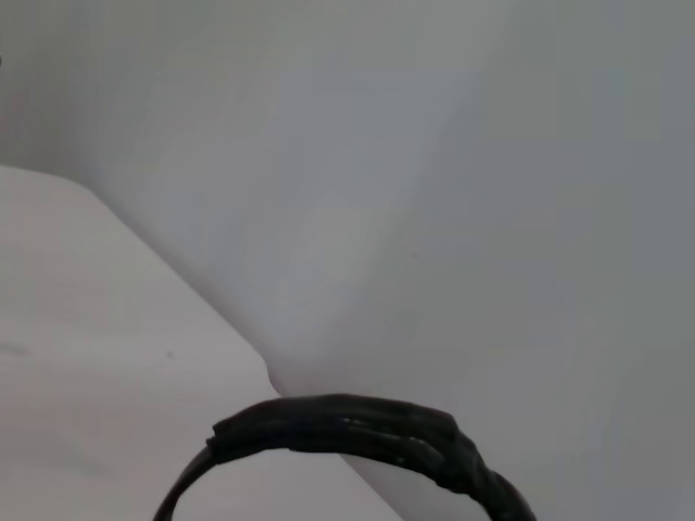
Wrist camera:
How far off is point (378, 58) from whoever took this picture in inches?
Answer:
21.5 inches.
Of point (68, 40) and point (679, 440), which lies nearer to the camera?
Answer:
Point (679, 440).
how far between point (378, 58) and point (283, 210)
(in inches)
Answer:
6.2 inches.
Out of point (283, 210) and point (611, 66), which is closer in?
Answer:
Point (611, 66).
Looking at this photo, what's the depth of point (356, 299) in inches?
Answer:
21.2 inches.
